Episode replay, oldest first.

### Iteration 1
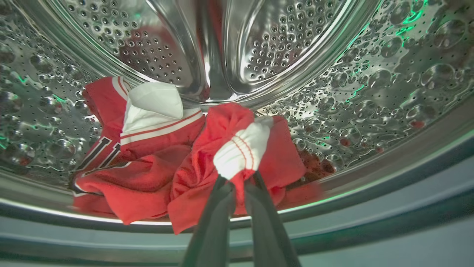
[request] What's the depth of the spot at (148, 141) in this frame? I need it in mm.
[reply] Depth: 253 millimetres.

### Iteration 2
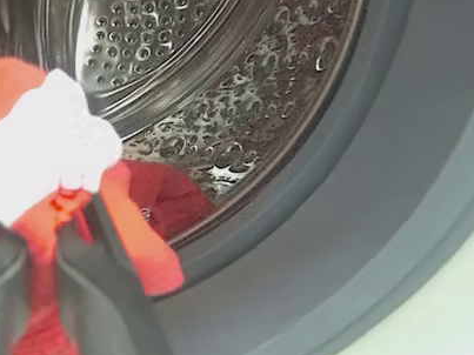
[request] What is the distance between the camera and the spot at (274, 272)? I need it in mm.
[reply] Close to 221 millimetres.
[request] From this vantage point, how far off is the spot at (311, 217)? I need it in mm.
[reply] I'd say 212 millimetres.
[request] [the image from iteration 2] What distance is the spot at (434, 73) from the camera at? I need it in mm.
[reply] Maybe 182 millimetres.
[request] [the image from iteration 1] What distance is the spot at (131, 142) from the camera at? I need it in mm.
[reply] 247 millimetres or so.
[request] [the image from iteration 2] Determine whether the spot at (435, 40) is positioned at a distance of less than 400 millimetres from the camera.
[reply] Yes
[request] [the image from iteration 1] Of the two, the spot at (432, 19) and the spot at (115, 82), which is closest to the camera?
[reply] The nearer one is the spot at (432, 19).
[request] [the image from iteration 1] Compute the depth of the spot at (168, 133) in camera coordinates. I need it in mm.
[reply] Roughly 262 millimetres from the viewpoint.
